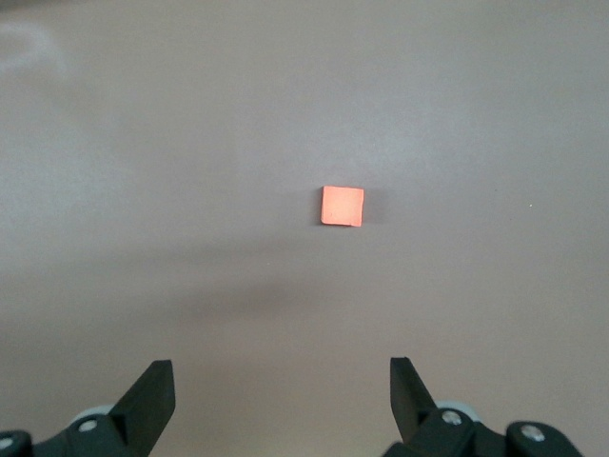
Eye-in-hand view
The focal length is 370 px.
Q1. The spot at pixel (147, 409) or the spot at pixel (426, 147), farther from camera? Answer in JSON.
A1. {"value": "spot at pixel (426, 147)"}

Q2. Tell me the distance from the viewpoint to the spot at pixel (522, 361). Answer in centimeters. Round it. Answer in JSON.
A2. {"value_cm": 66}

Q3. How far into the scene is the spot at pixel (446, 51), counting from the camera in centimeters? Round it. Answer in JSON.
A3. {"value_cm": 60}

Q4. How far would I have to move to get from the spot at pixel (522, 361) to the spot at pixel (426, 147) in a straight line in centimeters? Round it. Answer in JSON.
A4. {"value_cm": 42}

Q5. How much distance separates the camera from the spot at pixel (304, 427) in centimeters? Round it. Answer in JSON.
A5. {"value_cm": 69}

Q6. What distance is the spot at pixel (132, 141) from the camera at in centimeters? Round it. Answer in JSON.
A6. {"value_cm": 63}

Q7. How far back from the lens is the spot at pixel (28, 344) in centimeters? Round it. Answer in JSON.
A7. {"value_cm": 68}

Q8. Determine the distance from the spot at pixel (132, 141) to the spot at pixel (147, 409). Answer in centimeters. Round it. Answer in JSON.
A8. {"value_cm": 60}

